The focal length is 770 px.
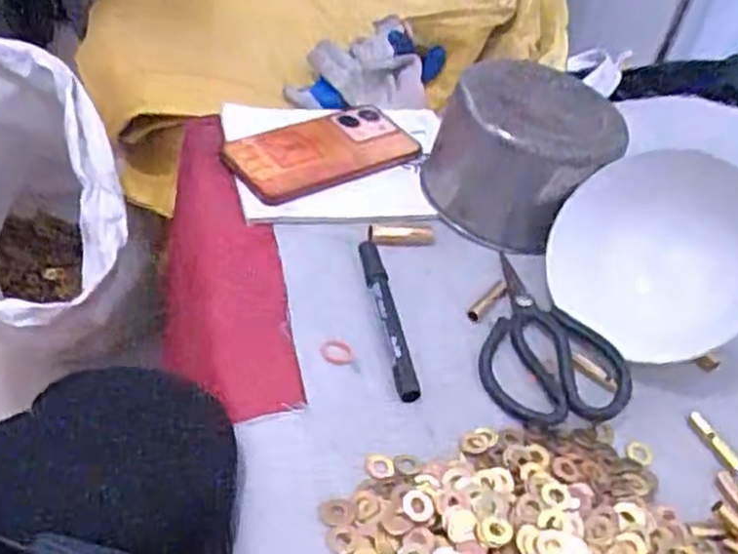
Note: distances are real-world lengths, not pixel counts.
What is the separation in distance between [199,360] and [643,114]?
0.51 metres

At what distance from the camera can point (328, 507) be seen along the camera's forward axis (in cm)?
41.4

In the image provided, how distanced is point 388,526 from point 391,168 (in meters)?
0.31

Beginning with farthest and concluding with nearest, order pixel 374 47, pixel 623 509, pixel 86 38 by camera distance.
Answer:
pixel 86 38 → pixel 374 47 → pixel 623 509

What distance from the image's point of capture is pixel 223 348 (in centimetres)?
47.8

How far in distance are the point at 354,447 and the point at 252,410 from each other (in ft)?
0.20

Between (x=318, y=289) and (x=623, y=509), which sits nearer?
(x=623, y=509)

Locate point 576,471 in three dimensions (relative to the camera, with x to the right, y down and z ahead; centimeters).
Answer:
(11.7, 11.0, 44.5)

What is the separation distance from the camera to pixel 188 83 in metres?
1.05

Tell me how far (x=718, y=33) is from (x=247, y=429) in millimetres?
910

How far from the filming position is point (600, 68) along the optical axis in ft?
3.15

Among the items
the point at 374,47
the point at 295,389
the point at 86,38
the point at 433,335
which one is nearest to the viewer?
the point at 295,389

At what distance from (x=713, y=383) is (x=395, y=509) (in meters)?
0.24

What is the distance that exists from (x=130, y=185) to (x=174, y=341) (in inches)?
15.57

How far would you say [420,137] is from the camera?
678 millimetres

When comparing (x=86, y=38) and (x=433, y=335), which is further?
(x=86, y=38)

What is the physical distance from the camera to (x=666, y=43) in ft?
3.69

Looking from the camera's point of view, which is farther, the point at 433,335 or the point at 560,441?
the point at 433,335

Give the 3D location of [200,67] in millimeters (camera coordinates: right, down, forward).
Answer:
(-228, -282, 1030)

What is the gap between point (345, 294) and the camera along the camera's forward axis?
52.5 cm

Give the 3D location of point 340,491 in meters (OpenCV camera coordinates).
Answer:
(-0.016, 0.117, 0.423)

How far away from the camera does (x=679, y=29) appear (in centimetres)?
111.4

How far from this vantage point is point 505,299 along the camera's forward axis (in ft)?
1.82
